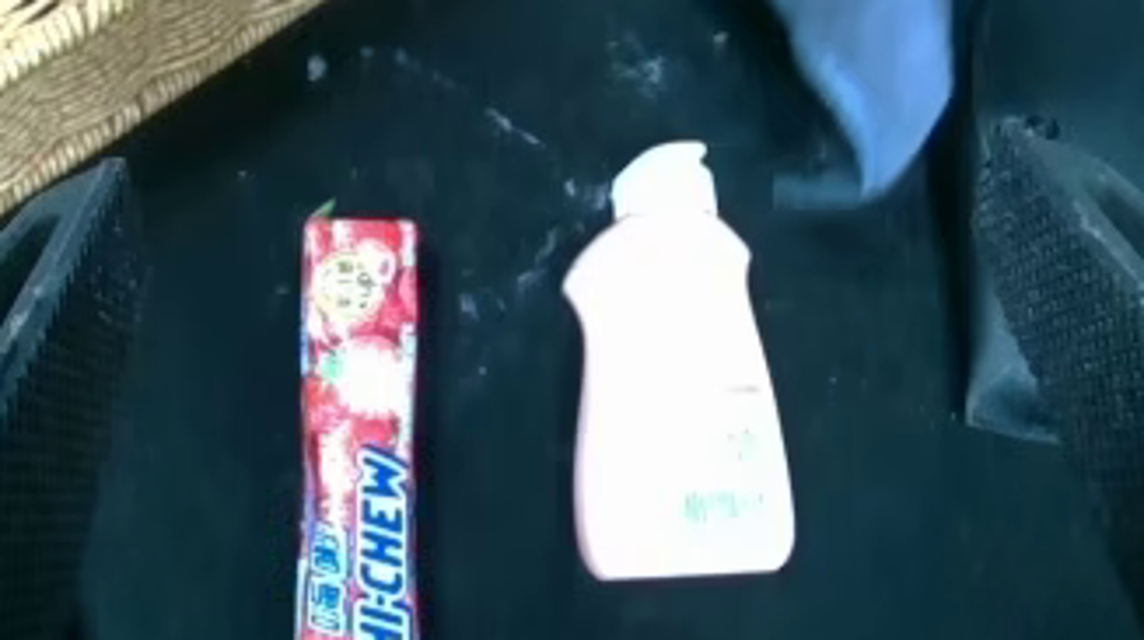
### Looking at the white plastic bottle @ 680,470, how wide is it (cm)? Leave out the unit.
4.6

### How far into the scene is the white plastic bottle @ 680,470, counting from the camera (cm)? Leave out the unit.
27.8

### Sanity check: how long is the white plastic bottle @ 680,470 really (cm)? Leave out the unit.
11.3

